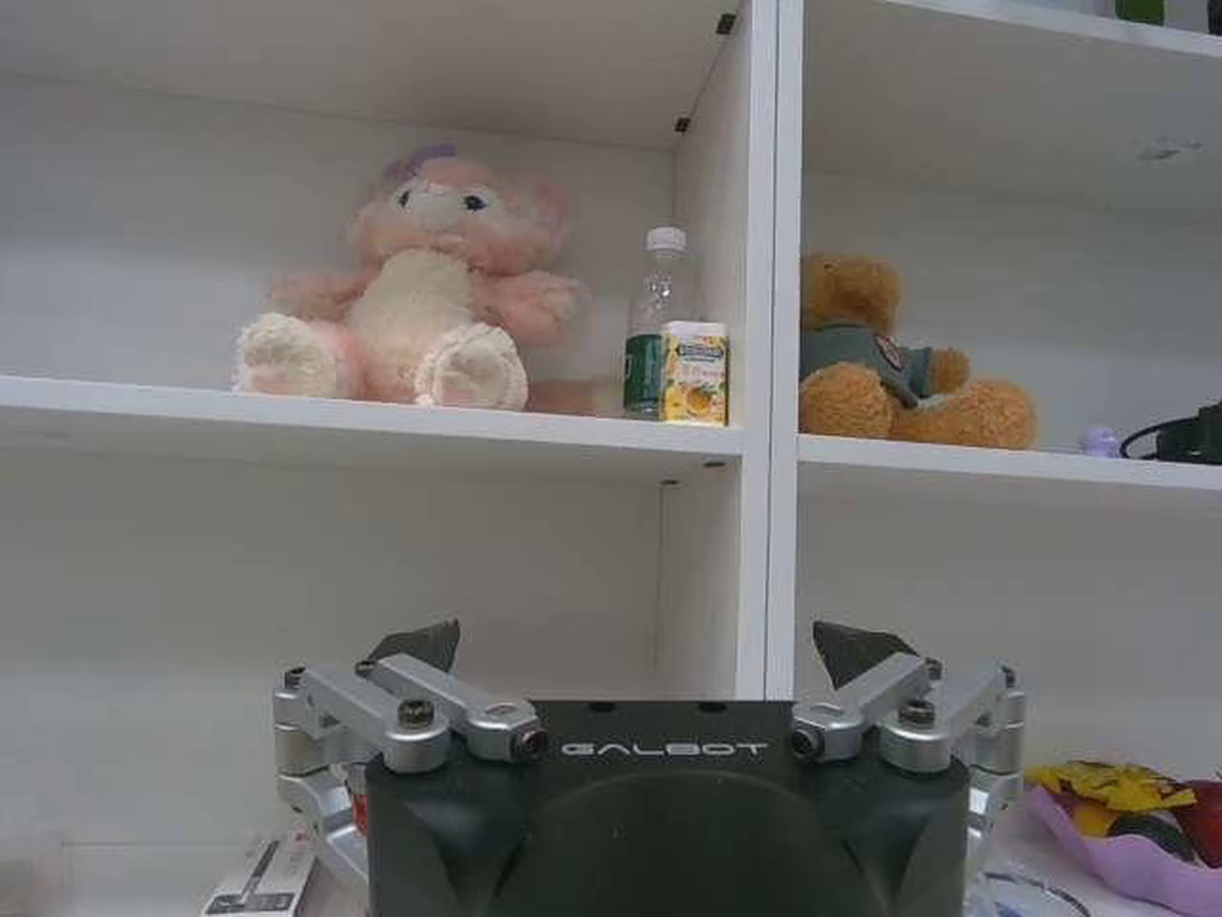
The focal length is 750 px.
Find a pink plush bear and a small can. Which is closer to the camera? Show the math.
Pink plush bear: pixel (451, 239), depth: about 60.1 cm
Small can: pixel (694, 344), depth: about 52.4 cm
Comparison: 52.4 < 60.1
Closer to the camera: small can
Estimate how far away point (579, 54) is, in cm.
61.8
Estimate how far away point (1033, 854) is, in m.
0.69
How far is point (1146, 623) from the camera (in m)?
0.78
